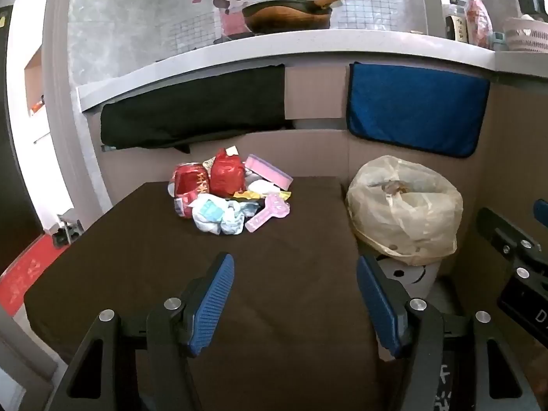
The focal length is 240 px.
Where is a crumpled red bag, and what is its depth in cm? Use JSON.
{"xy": [226, 177], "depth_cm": 43.4}
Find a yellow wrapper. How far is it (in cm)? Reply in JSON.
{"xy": [256, 195], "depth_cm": 43.5}
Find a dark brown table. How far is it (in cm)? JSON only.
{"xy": [137, 280], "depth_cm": 28.8}
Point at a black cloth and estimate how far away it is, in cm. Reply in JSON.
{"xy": [192, 109], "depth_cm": 55.5}
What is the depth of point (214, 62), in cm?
49.4
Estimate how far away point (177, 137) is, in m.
0.597
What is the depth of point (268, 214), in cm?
42.8
